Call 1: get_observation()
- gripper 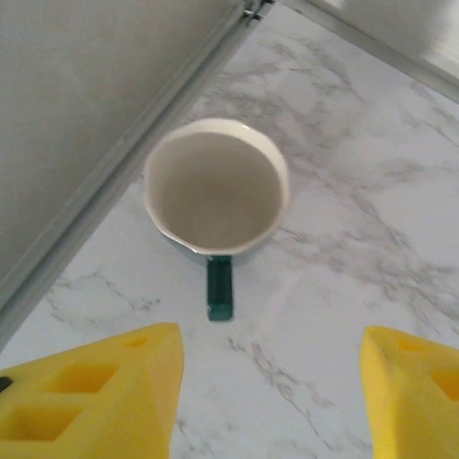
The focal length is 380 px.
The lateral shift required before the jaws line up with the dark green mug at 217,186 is 4 cm to the left.
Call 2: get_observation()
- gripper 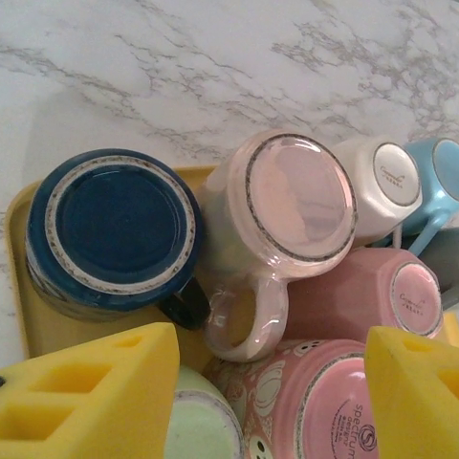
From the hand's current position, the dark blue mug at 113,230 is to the left.
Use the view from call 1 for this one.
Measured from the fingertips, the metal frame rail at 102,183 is 28 cm away.
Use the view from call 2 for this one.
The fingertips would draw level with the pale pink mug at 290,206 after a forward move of 11 cm.
